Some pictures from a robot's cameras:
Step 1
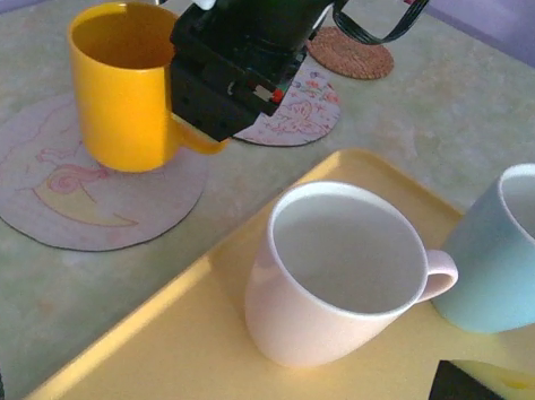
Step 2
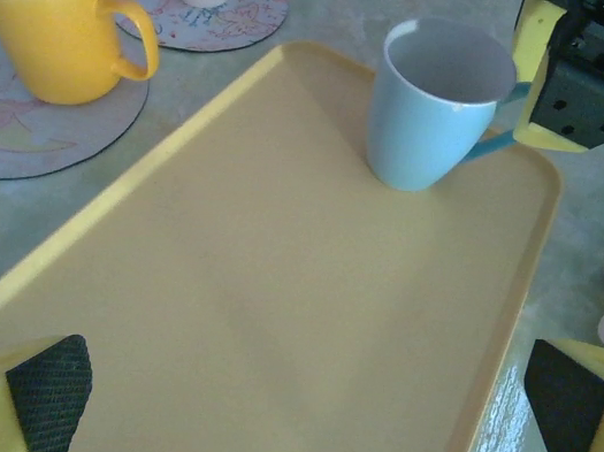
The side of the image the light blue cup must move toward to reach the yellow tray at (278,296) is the left.
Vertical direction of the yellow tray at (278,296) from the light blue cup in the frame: down
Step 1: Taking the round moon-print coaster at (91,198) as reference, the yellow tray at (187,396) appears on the right side in the photo.
